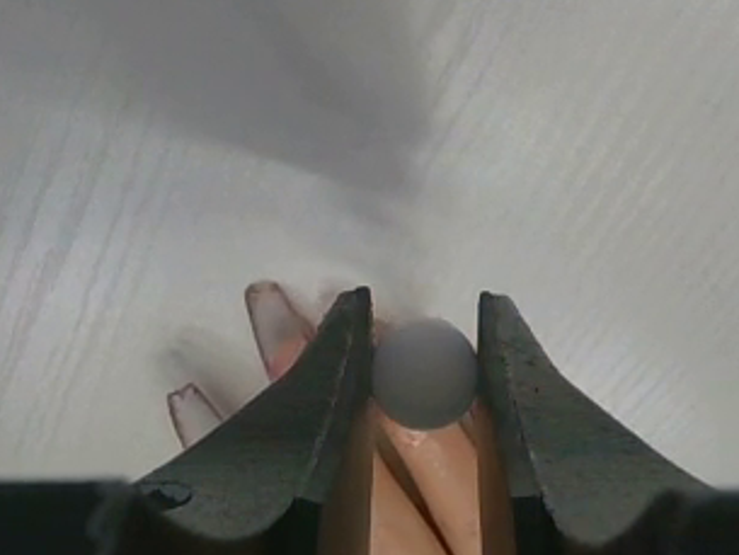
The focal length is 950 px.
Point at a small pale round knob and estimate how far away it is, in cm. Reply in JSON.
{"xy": [425, 362], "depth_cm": 12.7}
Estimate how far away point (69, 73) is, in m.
0.139
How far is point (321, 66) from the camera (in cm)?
14.7
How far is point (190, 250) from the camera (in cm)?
16.4
